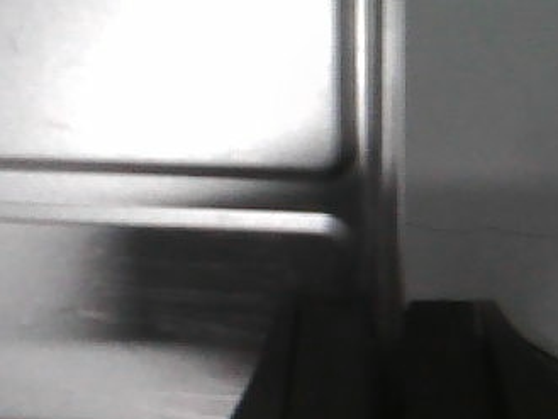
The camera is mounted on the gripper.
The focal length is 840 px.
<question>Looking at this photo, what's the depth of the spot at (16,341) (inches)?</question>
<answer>Looks like 5.6in.</answer>
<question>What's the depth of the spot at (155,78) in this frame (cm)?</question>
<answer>The depth is 12.5cm.</answer>
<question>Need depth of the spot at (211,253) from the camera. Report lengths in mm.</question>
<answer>Approximately 129mm.</answer>
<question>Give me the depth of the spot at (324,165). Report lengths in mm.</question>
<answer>Roughly 122mm.</answer>
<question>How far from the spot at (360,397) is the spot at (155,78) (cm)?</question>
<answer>Around 5.8cm.</answer>
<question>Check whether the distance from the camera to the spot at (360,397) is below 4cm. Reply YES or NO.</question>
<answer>NO</answer>
